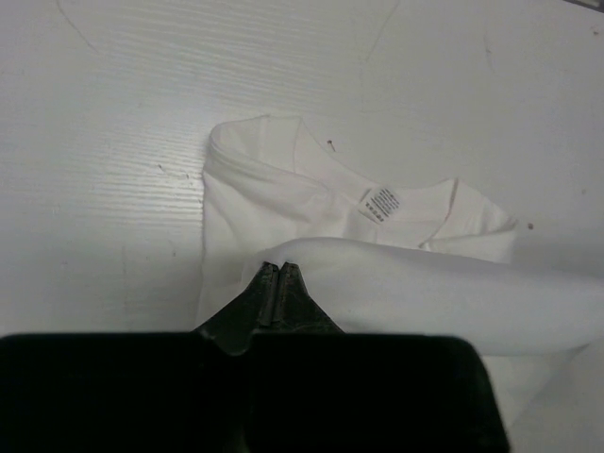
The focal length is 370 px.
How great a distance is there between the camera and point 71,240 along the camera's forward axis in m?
0.24

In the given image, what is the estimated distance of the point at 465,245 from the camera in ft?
1.03

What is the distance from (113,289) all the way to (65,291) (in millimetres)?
29

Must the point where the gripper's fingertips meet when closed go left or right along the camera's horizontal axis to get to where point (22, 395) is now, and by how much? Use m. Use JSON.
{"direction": "left", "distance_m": 0.018}

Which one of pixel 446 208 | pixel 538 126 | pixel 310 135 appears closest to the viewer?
pixel 310 135

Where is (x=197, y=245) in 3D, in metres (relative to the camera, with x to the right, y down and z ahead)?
(-0.067, 0.011, 0.258)

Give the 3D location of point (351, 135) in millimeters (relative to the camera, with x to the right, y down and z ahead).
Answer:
(44, -74, 288)

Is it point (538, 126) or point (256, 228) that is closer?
point (256, 228)

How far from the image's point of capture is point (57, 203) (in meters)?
0.23

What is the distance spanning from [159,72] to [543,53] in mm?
338

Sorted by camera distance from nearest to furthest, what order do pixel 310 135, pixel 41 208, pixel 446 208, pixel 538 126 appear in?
pixel 41 208, pixel 310 135, pixel 446 208, pixel 538 126

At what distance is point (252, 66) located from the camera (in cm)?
26.7

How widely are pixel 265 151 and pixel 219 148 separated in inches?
1.34

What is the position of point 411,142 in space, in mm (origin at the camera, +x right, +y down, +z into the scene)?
(96, -72, 303)

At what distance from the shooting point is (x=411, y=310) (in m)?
0.19

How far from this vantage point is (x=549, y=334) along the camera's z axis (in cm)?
19.8

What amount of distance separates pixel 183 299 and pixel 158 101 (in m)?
0.14

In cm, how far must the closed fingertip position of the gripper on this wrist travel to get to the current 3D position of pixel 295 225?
12.2

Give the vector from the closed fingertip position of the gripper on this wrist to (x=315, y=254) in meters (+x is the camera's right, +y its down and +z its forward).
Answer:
(0.016, -0.004, 0.045)

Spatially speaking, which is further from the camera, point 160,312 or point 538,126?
point 538,126

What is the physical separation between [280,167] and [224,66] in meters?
0.08

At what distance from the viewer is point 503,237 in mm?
322

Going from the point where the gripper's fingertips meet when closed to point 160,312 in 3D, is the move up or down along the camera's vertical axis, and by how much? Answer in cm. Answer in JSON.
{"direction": "down", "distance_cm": 3.9}

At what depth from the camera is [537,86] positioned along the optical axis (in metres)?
0.34

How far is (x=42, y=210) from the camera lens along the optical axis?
23.2cm

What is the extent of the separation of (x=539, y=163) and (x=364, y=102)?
0.597 feet

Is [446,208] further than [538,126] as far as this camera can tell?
No
